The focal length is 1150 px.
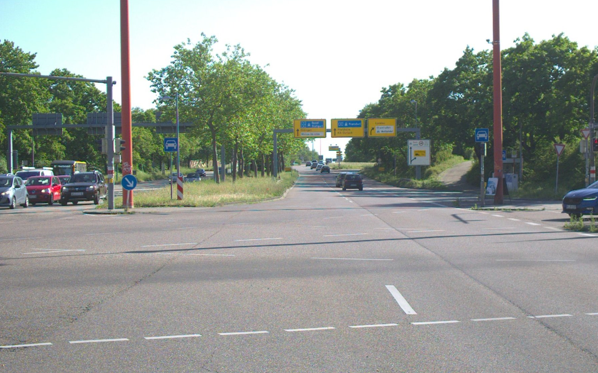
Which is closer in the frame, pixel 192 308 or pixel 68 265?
pixel 192 308

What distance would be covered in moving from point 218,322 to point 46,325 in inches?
69.3

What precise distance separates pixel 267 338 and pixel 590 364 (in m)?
3.02

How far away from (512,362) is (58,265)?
35.5 feet

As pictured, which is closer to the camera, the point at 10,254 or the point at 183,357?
the point at 183,357

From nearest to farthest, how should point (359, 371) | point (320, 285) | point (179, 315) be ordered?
point (359, 371) → point (179, 315) → point (320, 285)

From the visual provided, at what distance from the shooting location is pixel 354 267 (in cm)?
1850

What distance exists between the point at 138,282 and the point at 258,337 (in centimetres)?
527

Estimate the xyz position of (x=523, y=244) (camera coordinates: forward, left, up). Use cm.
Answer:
(2439, -475, -123)

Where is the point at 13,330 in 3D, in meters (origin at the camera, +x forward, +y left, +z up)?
(11.35, 2.83, -1.42)

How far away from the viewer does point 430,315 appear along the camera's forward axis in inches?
499

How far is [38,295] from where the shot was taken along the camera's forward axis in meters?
14.3

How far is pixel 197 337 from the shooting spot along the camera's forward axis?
10.9 m

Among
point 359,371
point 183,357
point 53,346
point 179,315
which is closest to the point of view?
point 359,371

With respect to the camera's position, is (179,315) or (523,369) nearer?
(523,369)

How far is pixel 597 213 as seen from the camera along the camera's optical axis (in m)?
37.1

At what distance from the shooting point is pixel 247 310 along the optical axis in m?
12.9

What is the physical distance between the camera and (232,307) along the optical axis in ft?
43.2

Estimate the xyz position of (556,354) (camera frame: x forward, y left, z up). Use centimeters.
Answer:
(1001, -224, -145)

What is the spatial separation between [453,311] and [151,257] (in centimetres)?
869

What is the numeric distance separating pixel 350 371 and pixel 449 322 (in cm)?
321

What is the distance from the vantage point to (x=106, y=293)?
576 inches

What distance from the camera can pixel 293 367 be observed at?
9319mm
